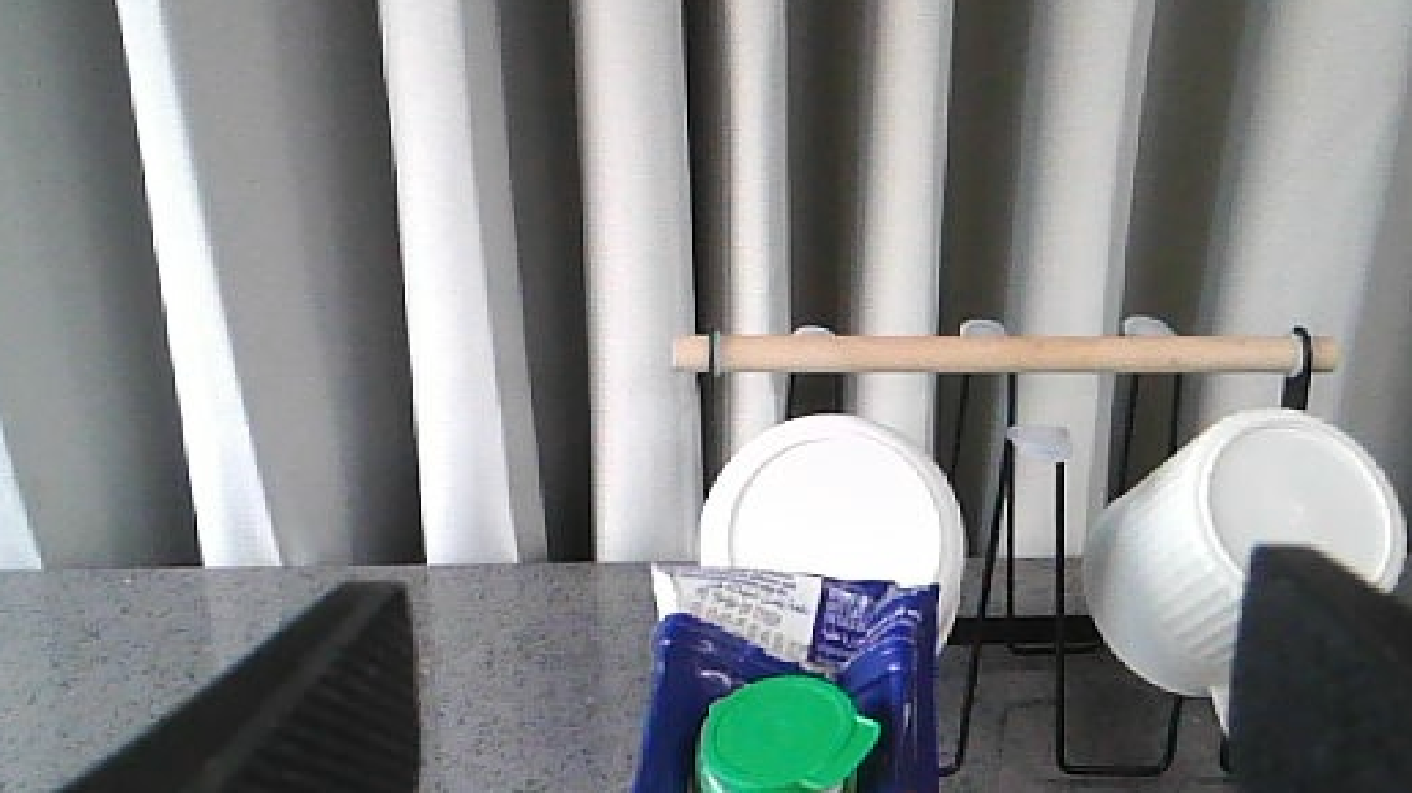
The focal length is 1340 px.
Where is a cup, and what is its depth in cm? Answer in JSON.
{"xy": [1273, 474], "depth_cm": 44.9}
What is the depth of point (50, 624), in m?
0.621
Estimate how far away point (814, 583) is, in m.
0.300
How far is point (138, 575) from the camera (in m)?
0.661
